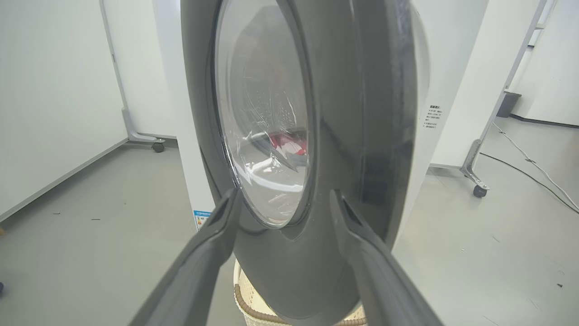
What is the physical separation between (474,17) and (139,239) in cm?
96.2

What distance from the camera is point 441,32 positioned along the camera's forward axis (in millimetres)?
365

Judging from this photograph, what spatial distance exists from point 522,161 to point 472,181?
80.3 cm

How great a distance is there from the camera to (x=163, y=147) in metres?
1.23

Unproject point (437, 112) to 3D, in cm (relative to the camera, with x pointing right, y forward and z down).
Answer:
(29.0, 42.6, -12.4)

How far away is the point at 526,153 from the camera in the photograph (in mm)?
1574

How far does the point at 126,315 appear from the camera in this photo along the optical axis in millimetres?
483

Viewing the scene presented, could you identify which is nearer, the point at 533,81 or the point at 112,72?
the point at 112,72

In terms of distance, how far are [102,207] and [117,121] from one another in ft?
1.72

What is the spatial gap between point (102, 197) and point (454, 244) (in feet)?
4.31

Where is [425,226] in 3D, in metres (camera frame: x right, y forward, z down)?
(0.511, 0.823, 0.190)

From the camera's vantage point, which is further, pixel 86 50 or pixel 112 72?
pixel 112 72

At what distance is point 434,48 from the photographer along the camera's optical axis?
0.38 m

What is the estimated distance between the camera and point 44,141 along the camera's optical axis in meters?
0.74

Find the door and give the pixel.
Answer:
(343,136)

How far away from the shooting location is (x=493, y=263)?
2.243 feet

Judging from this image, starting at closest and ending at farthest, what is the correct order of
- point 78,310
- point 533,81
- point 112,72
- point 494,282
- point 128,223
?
point 78,310, point 494,282, point 128,223, point 112,72, point 533,81

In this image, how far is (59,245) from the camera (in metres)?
0.64
